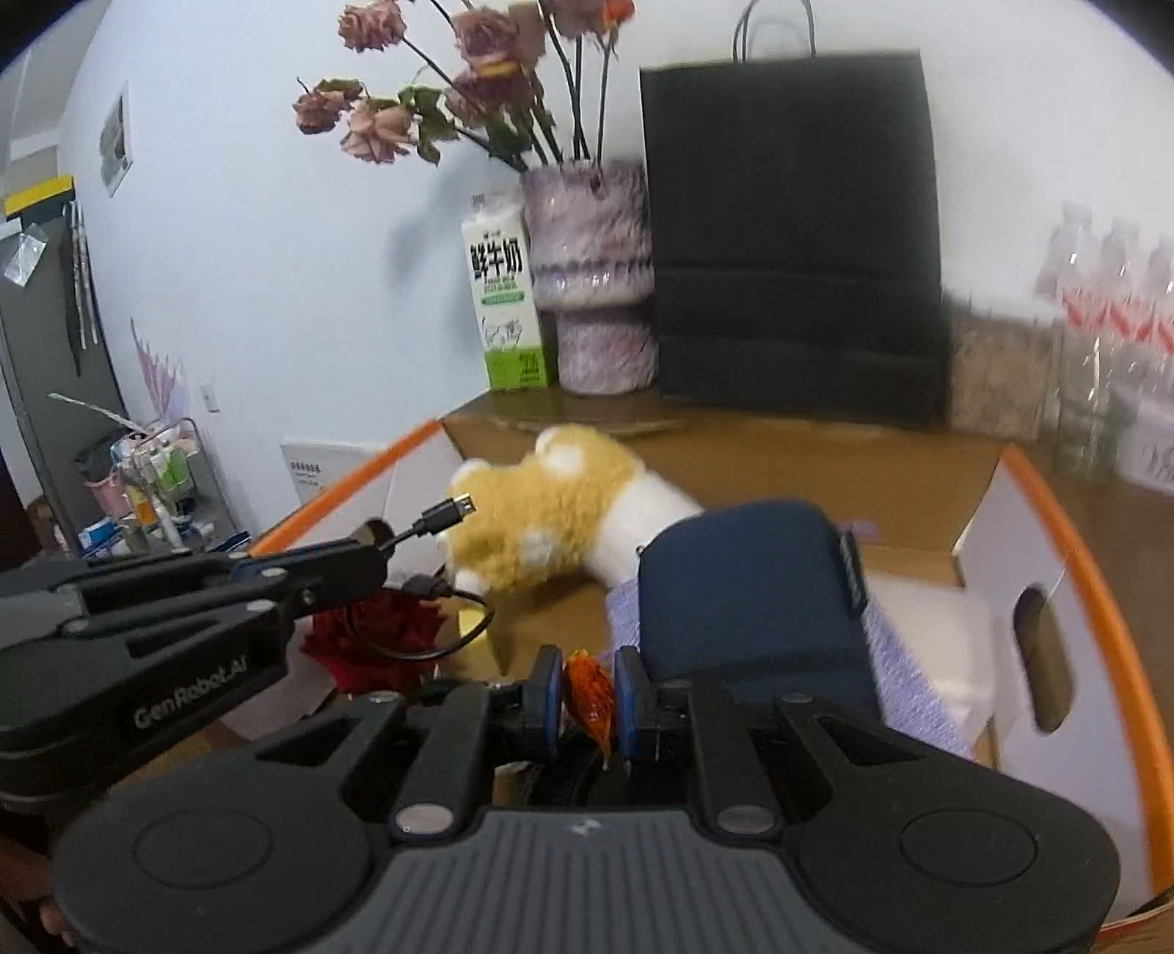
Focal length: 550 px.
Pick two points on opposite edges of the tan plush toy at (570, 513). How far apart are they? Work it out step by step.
Actual size ≈ 6.9 cm
Endpoints: (565, 426), (574, 569)
Size in pixels = √((574 - 565)² + (569 - 426)²) = 143 px
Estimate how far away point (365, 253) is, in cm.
74.7
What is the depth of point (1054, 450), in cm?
34.1
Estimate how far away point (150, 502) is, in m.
1.310
